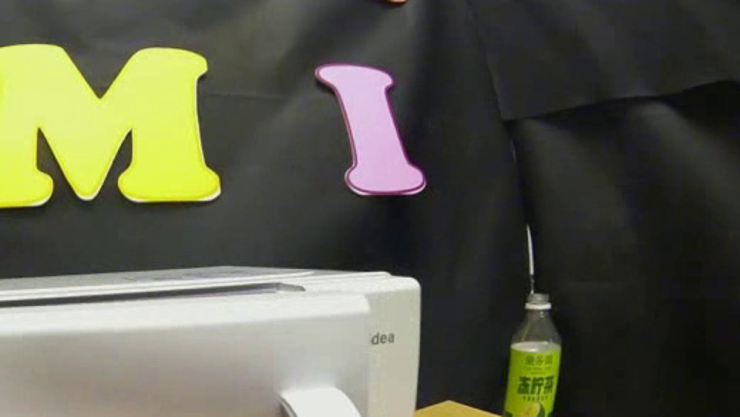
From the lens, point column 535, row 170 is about 109.5 centimeters away.
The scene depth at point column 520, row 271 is 107.8 centimeters.
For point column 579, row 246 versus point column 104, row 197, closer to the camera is point column 104, row 197.
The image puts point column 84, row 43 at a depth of 58.4 centimeters.
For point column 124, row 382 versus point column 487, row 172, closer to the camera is point column 124, row 382.
